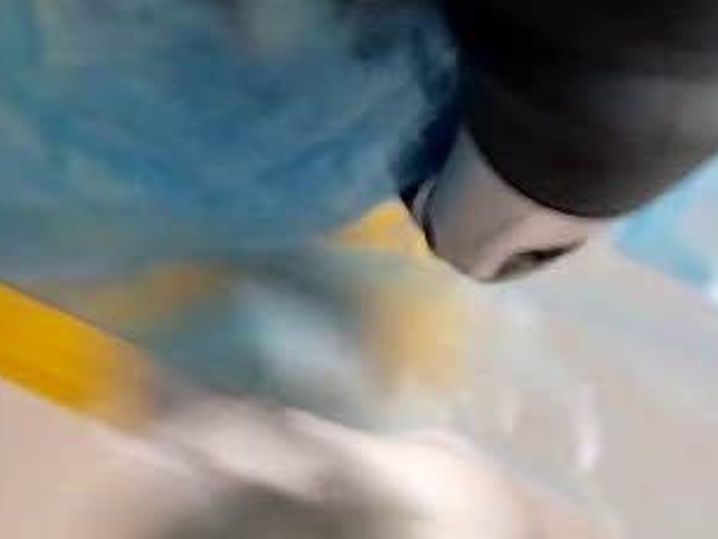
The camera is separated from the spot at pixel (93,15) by 10.6 cm.
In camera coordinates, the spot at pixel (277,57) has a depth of 9.8 cm.
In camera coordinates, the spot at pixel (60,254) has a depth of 14.7 cm.
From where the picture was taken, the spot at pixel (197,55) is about 10.2 cm away.
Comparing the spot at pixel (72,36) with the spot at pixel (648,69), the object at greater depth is the spot at pixel (72,36).
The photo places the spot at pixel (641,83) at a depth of 5.6 cm.
